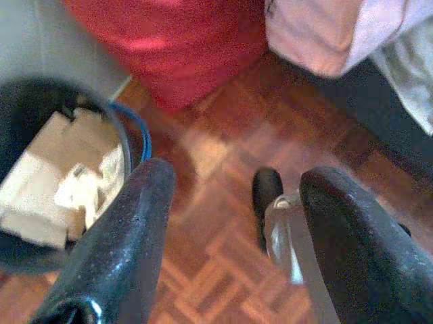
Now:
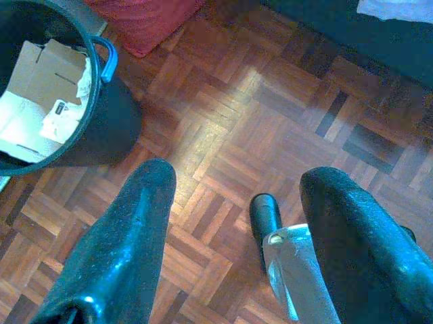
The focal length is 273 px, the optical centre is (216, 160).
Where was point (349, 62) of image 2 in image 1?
[384, 161]
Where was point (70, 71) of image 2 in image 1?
[96, 141]
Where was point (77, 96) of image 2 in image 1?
[101, 166]
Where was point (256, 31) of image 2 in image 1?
[297, 109]
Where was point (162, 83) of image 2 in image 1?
[187, 144]
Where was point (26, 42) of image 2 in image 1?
[55, 112]
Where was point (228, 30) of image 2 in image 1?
[267, 101]
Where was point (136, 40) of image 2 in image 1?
[170, 100]
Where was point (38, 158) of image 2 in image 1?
[47, 230]
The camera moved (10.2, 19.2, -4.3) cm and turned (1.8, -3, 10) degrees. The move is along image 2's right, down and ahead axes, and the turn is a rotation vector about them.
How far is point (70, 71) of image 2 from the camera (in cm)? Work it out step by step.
Match in image 1: (96, 141)
Lens distortion: small
Without the rotation = (96, 141) rotated by (-1.8, 3, -10) degrees = (112, 169)
Parallax in y = 169 − 71 = 98 px
Pixels from centre = 169 − 160 = 9 px
Depth = (focal length × move down − pixels from centre × move ahead) / parallax = (273 × 19.2 − 9 × (-4.3)) / 98 = (5241.6 − (-38.7)) / 98 = 5280.3 / 98 = 53.9 cm
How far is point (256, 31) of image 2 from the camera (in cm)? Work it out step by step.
Match in image 1: (297, 109)
Lens distortion: small
Without the rotation = (297, 109) rotated by (-1.8, 3, -10) degrees = (303, 102)
Parallax in y = 102 − 31 = 71 px
Pixels from centre = 102 − 160 = -58 px
Depth = (focal length × move down − pixels from centre × move ahead) / parallax = (273 × 19.2 − (-58) × (-4.3)) / 71 = (5241.6 − 249.4) / 71 = 4992.2 / 71 = 70.3 cm
